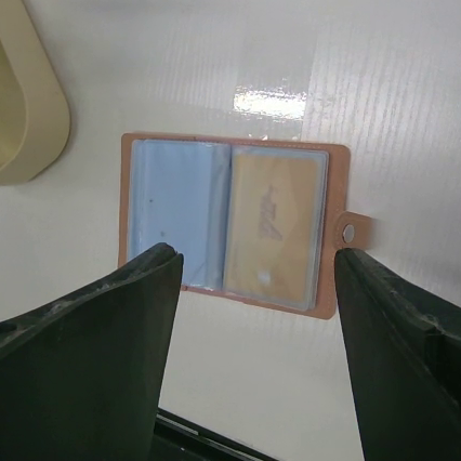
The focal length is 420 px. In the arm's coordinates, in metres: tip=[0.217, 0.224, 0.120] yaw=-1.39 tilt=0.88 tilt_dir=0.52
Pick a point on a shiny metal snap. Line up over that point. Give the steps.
Shiny metal snap: at (350, 233)
Where the gripper would land: (334, 222)
Gap right in the picture: about 0.009 m
Gap up in the picture: about -0.006 m
Picture right, in the arm's axes = (cos(yaw), sin(yaw)) = (cos(-1.39), sin(-1.39)) = (0.180, -0.984)
Picture up, in the arm's axes = (-sin(yaw), cos(yaw)) = (0.984, 0.180)
Move = gap right * picture right + gap up * picture up = 0.009 * (0.180, -0.984) + (-0.006) * (0.984, 0.180) = (-0.004, -0.010) m
Goal = tip + move = (0.217, 0.224) + (-0.004, -0.010) = (0.213, 0.214) m
Distance to move = sqrt((-0.004)^2 + (-0.010)^2) = 0.011 m
Lined up already (within 0.02 m)? 0.011 < 0.02, so yes
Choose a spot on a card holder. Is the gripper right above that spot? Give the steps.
Card holder: at (340, 184)
Where the gripper would land: (334, 222)
Gap right in the picture: about 0.003 m
Gap up in the picture: about 0.023 m
Picture right, in the arm's axes = (cos(yaw), sin(yaw)) = (cos(-1.39), sin(-1.39)) = (0.180, -0.984)
Picture up, in the arm's axes = (-sin(yaw), cos(yaw)) = (0.984, 0.180)
Move = gap right * picture right + gap up * picture up = 0.003 * (0.180, -0.984) + 0.023 * (0.984, 0.180) = (0.023, 0.001) m
Goal = tip + move = (0.217, 0.224) + (0.023, 0.001) = (0.240, 0.225) m
Distance to move = sqrt(0.023^2 + 0.001^2) = 0.023 m
Lined up (within 0.02 m)? 0.023 >= 0.02, so no
